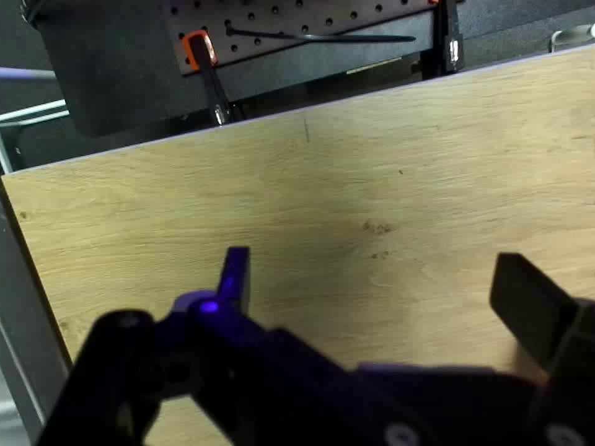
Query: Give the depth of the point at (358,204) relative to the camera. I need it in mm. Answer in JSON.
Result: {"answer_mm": 416}
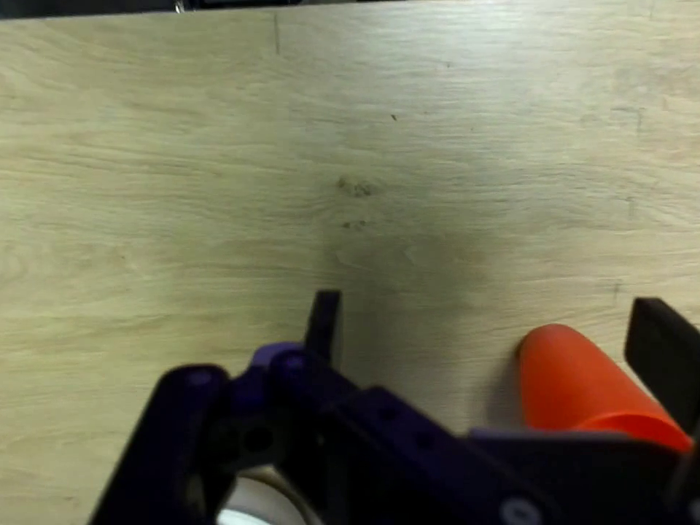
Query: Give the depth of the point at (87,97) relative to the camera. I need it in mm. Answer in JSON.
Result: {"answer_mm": 374}
